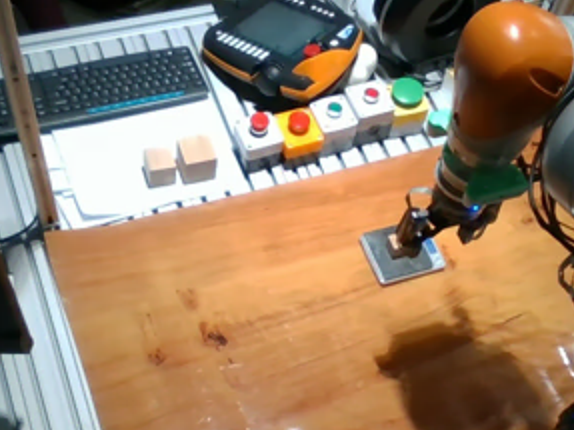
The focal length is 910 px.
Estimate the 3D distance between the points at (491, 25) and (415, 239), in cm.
37.5
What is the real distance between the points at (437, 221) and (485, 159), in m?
0.171
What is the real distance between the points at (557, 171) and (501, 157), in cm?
20.4
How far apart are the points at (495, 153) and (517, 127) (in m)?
0.058
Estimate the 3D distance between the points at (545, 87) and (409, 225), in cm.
31.7
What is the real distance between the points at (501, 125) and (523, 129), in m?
0.027
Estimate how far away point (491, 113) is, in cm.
100.4
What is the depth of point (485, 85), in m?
0.978
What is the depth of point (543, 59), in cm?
95.0
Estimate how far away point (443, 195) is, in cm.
120.0
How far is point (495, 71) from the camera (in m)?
0.959
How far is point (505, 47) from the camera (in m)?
0.946
